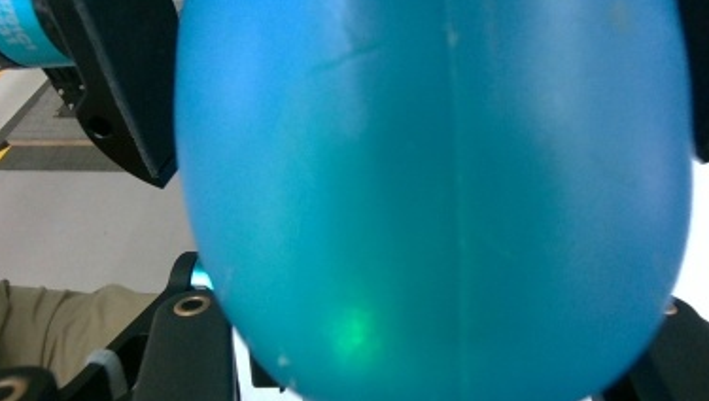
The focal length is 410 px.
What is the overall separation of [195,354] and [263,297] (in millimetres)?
18

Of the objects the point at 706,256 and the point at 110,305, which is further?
the point at 110,305

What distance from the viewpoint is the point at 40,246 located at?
1.181 meters

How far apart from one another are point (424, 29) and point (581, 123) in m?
0.023

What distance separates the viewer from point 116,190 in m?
1.321

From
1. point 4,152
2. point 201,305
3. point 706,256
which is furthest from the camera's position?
point 4,152

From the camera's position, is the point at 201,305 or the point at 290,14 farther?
the point at 201,305

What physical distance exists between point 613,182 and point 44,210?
5.190 ft

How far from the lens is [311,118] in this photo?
1.99 inches

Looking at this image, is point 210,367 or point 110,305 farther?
point 110,305

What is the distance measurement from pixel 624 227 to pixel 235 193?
0.173 ft

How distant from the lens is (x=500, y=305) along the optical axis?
0.053 m

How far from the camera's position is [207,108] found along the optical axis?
5.7 centimetres

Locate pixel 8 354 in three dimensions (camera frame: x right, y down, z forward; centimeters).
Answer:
(-32.0, 14.3, 37.5)

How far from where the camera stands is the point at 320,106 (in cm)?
5.0

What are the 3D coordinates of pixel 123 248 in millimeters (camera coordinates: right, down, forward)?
(-661, 138, 1170)

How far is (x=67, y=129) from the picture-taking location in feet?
4.956

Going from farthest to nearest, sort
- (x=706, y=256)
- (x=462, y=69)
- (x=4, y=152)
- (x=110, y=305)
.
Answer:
(x=4, y=152)
(x=110, y=305)
(x=706, y=256)
(x=462, y=69)

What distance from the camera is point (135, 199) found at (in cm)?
129.5

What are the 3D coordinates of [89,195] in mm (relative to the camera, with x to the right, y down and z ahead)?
(-849, -15, 1308)

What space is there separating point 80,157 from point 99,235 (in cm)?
39.4

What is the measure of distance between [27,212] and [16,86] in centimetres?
79.3

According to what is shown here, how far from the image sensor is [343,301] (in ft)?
0.180
